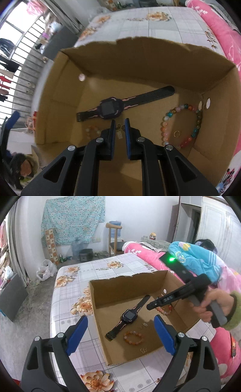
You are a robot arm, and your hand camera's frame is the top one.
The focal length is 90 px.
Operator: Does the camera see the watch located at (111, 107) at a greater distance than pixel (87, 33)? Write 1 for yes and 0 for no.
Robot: 0
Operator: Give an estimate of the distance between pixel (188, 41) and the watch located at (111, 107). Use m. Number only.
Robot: 0.273
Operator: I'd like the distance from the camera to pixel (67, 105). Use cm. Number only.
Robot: 20.6
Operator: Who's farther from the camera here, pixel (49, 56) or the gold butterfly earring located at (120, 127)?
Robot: pixel (49, 56)
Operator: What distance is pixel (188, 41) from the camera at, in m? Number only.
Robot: 0.162
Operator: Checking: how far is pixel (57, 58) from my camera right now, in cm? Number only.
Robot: 14.6
